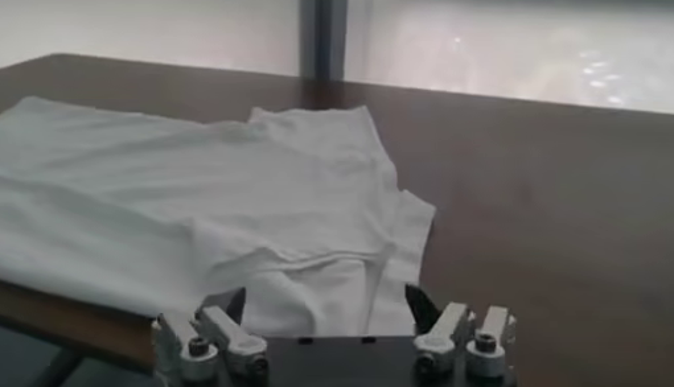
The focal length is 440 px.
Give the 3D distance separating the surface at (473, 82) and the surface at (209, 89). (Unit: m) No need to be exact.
0.52 metres
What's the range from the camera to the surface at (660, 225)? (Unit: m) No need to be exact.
0.47 metres
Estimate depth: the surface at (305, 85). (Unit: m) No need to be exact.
0.88 metres
